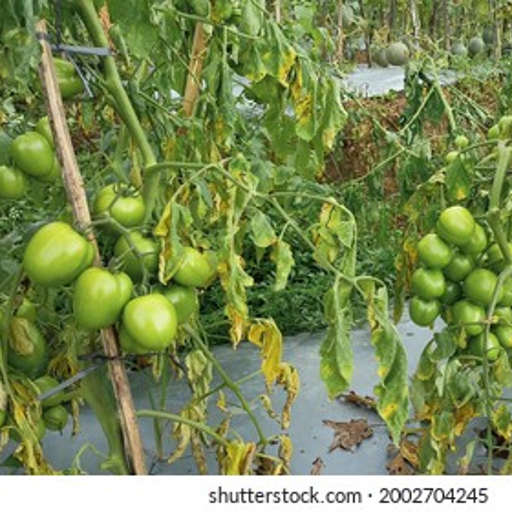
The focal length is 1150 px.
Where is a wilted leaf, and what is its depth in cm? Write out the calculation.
Pixel: (348, 434)
Opposite edges: (333, 436), (372, 430)
Apparent size = √((372 - 333)² + (436 - 430)²) = 39 px
Actual size ≈ 5.4 cm
Distance = focal length · actual size / apparent size = 1150 · 5.4 / 39 = 159.2 cm
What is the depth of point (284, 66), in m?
1.303
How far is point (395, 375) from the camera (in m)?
1.167
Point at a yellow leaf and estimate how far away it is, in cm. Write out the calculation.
Pixel: (267, 348)
Opposite edges: (264, 320), (269, 390)
Apparent size = √((269 - 264)² + (390 - 320)²) = 70 px
Actual size ≈ 7.3 cm
Distance = focal length · actual size / apparent size = 1150 · 7.3 / 70 = 119.9 cm
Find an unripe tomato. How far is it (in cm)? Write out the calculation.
Pixel: (57, 255)
Opposite edges: (24, 269), (88, 242)
Apparent size = √((88 - 24)² + (269 - 242)²) = 69 px
Actual size ≈ 6.3 cm
Distance = focal length · actual size / apparent size = 1150 · 6.3 / 69 = 105.0 cm
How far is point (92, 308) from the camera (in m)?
1.031
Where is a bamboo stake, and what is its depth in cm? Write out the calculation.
Pixel: (85, 225)
Opposite edges: (37, 24), (139, 474)
Apparent size = √((139 - 37)² + (474 - 24)²) = 461 px
Actual size ≈ 43.0 cm
Distance = focal length · actual size / apparent size = 1150 · 43.0 / 461 = 107.3 cm
